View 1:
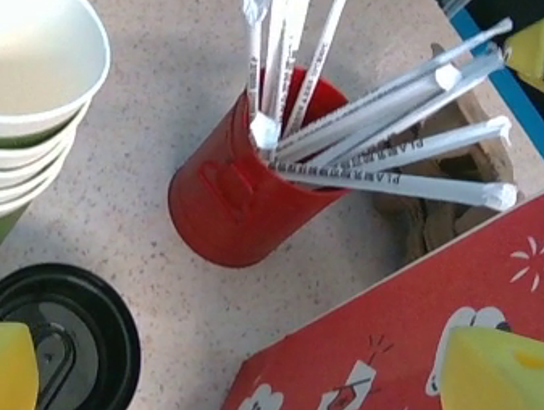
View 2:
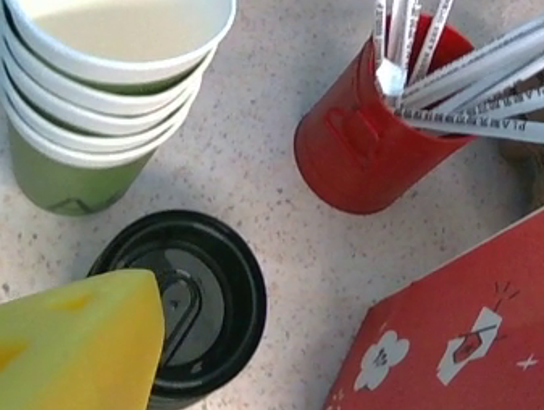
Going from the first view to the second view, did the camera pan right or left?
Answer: Left
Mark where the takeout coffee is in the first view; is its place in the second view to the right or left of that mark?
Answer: Right
